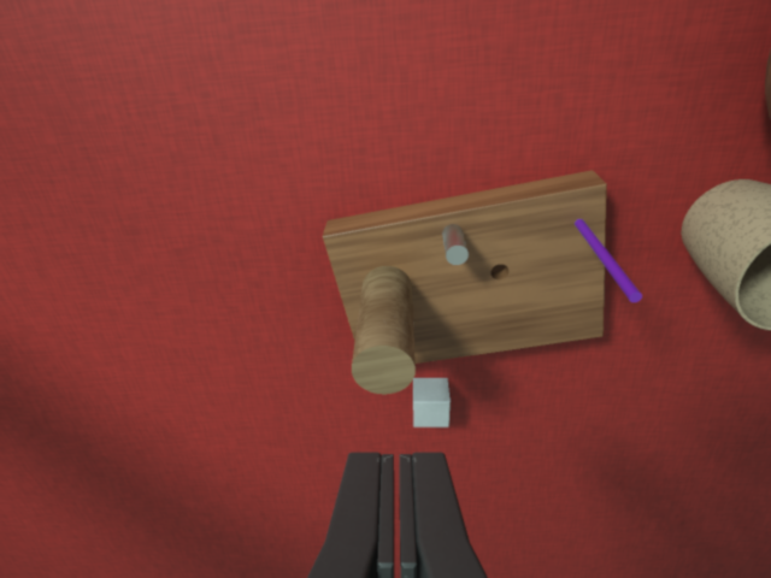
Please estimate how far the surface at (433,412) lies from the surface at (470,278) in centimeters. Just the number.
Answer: 9
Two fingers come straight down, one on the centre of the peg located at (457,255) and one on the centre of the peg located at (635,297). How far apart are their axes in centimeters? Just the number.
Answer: 6
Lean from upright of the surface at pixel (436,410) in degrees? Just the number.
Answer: 90
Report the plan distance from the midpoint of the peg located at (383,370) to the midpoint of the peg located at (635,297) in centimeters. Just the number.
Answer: 9
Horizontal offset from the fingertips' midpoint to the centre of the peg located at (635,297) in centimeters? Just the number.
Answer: 8
